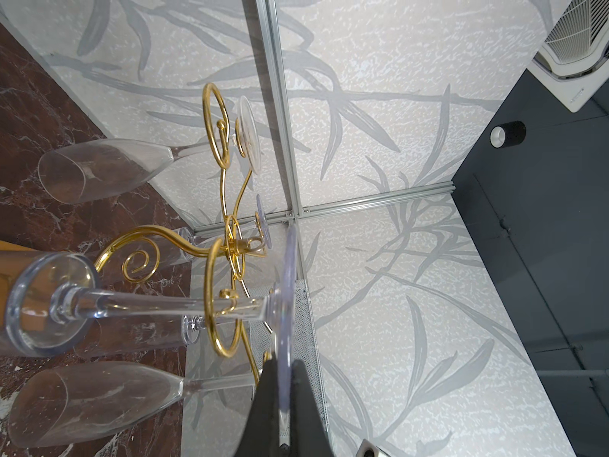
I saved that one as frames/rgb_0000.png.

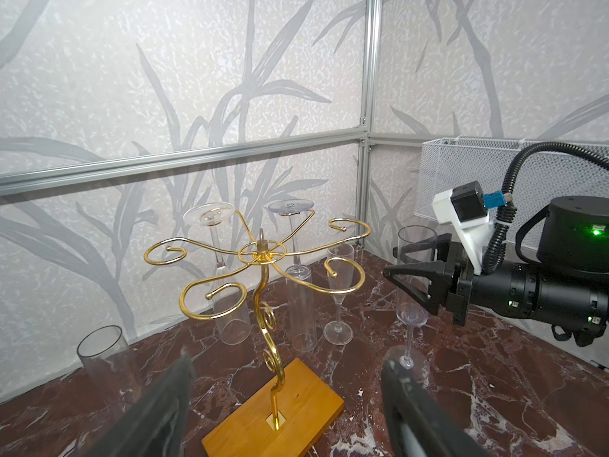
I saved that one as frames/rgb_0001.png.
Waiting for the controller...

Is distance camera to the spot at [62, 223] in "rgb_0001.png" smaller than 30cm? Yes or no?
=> No.
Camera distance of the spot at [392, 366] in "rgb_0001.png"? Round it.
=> 9cm.
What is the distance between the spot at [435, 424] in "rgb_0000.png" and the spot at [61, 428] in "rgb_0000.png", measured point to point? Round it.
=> My estimate is 80cm.
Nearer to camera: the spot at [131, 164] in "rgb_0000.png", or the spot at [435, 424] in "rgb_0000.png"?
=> Pretty sure it's the spot at [131, 164] in "rgb_0000.png".
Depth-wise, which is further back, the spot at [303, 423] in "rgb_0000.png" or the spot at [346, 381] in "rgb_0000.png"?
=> The spot at [346, 381] in "rgb_0000.png" lies farther out.
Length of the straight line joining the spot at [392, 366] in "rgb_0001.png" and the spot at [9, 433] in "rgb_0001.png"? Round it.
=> Approximately 71cm.
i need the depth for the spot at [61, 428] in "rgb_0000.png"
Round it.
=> It's about 19cm away.
